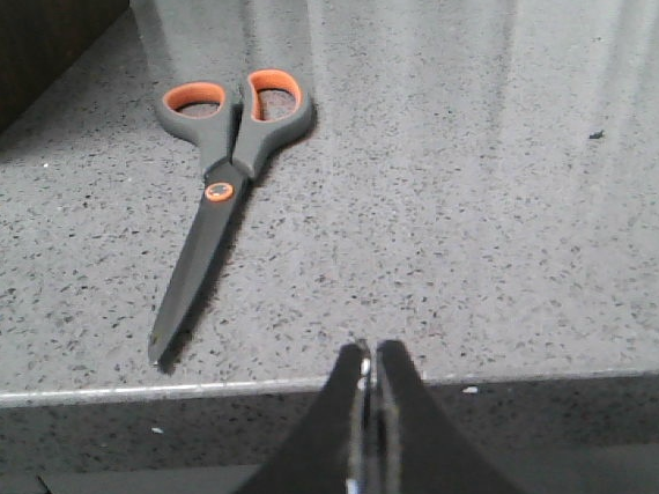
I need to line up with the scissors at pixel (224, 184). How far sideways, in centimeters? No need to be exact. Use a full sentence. For the fingers to line up with the scissors at pixel (224, 184), the hand should shift 6 centimetres left.
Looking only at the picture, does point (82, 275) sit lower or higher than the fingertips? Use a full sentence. In the picture, point (82, 275) appears higher than the fingertips.
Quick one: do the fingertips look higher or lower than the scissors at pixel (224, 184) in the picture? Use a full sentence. In the picture, the fingertips appear lower than the scissors at pixel (224, 184).
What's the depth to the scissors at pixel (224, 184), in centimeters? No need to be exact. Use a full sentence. Along the camera's viewing axis, the scissors at pixel (224, 184) are 23 centimetres out.
